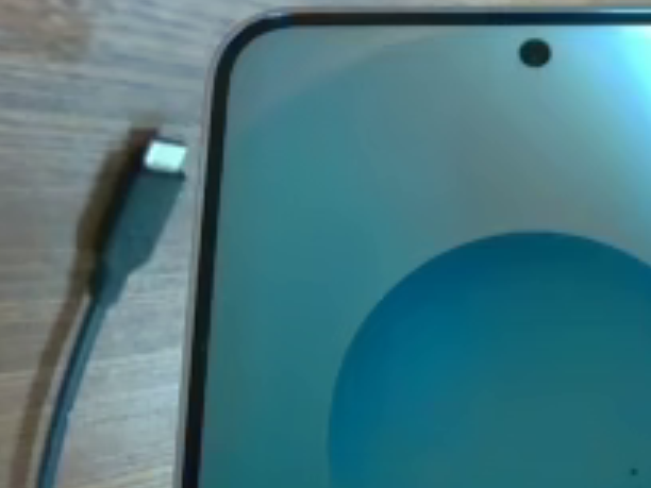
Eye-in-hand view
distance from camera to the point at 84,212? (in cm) Close to 22.7 cm.
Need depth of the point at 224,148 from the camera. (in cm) 10.4 cm.
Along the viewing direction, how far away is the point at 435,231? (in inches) That's 3.9 in.
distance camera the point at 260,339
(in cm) About 9.8 cm from the camera.
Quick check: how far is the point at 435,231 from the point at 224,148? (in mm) It's about 22 mm.
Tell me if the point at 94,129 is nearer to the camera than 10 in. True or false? true
